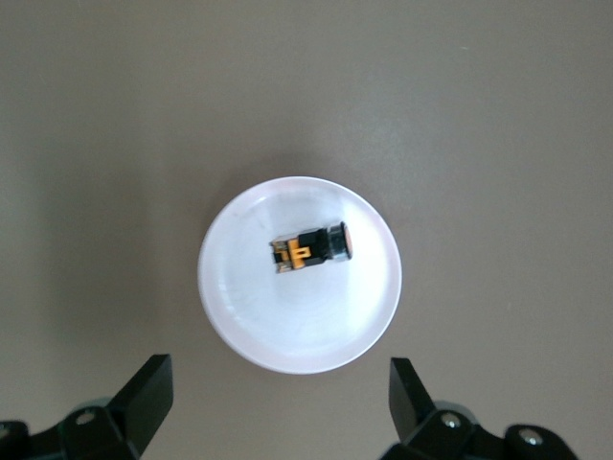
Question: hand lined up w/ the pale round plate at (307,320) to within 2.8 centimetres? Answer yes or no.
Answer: no

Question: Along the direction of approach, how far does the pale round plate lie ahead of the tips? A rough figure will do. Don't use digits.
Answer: nineteen centimetres

